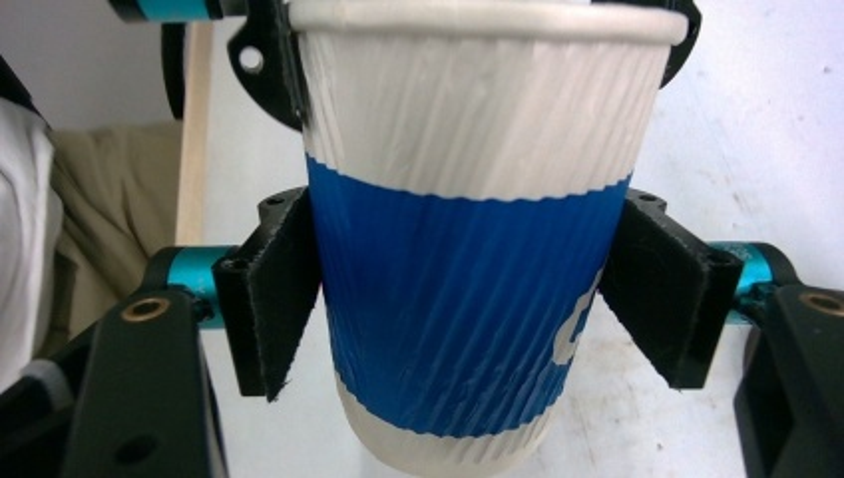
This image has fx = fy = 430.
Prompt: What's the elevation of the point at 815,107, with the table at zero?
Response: 0.0 inches

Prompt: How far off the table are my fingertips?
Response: 3.8 inches

